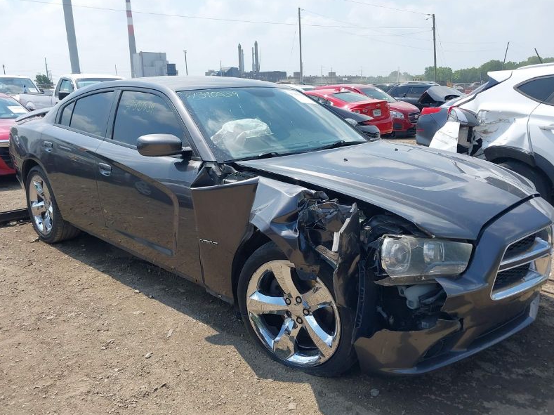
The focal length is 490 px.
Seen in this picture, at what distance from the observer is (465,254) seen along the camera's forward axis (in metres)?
2.29

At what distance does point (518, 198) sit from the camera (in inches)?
107

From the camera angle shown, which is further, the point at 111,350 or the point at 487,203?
the point at 111,350

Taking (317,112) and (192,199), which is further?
(317,112)

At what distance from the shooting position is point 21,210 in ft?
19.2

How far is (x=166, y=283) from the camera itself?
4066 millimetres

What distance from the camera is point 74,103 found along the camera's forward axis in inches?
183

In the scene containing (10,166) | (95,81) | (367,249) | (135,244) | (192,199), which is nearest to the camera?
(367,249)

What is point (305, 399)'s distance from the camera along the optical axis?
254 centimetres

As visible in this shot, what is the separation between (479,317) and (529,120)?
3392 millimetres

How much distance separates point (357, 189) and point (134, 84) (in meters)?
2.26

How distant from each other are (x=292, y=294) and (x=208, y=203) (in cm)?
73

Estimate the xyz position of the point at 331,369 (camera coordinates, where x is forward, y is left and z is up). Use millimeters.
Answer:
(2590, -289, -867)

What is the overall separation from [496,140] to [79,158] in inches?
163

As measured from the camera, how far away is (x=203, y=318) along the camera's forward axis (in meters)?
3.44

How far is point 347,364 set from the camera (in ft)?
8.31

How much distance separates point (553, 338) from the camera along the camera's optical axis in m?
3.02

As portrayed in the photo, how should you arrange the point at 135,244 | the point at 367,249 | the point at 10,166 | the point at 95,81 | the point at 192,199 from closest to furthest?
the point at 367,249 → the point at 192,199 → the point at 135,244 → the point at 10,166 → the point at 95,81

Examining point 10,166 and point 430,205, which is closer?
point 430,205

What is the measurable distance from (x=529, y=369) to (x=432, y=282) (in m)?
0.99

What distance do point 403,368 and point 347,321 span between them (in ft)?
1.13

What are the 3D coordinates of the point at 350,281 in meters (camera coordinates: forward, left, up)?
(2.35, -0.35, -0.36)

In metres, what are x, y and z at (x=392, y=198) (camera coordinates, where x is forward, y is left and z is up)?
(2.52, -0.60, 0.05)
